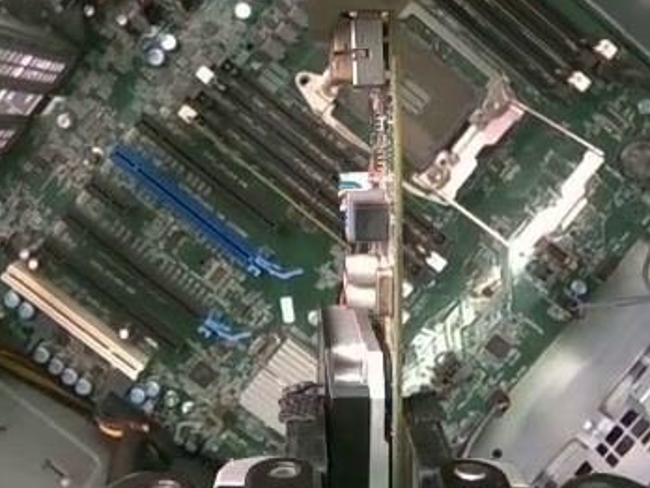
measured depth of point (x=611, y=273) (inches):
15
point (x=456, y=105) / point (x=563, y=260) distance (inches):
4
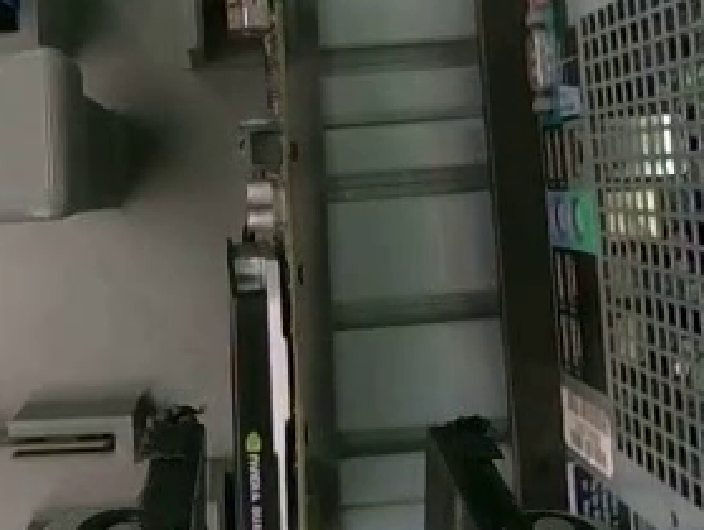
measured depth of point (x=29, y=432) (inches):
11
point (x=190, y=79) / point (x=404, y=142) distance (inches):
3
